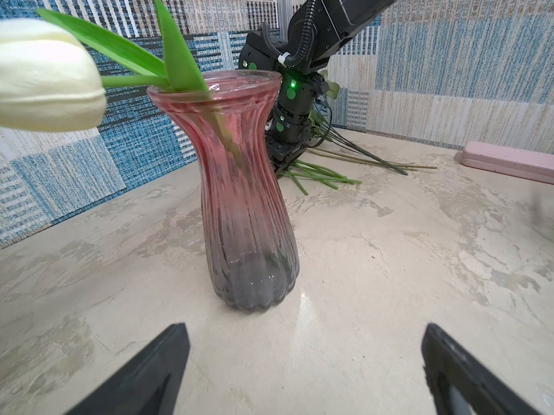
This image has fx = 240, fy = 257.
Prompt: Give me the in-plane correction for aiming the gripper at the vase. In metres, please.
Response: 0.053 metres left and 0.060 metres up to line up with the vase.

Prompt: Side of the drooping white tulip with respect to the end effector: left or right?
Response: For the drooping white tulip, it's left.

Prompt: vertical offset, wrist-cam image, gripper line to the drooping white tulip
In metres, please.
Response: Nudge it 0.084 metres up.

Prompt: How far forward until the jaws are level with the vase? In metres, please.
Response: 0.109 metres along the approach axis.

